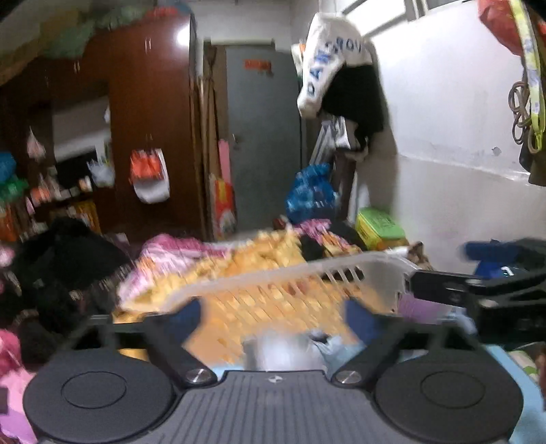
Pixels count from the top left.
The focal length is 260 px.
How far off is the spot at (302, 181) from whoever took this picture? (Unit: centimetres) 160.2 cm or so.
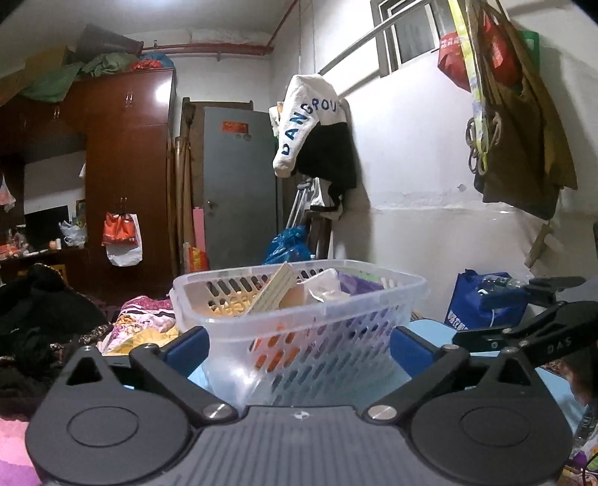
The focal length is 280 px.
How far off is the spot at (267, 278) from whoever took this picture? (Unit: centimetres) 38.7 cm or so.
